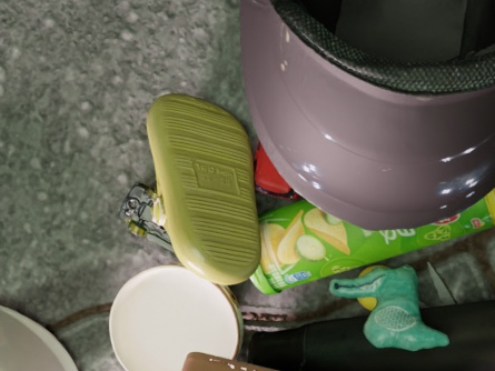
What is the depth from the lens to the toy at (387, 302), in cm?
82.2
